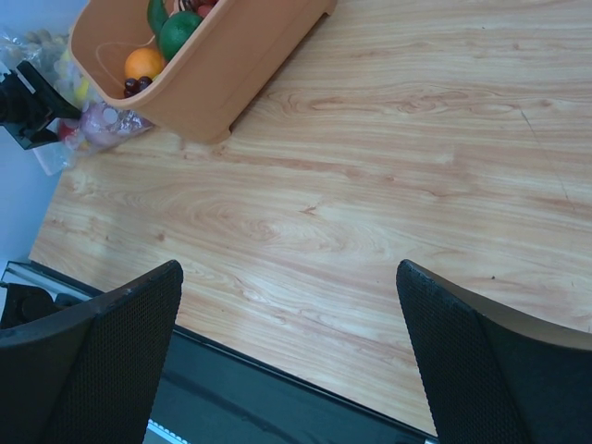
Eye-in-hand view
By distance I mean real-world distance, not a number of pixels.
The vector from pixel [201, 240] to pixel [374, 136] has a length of 12 inches.
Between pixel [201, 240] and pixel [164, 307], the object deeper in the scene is pixel [201, 240].
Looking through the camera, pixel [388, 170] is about 18 inches away.
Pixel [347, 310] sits 17 inches from the camera.
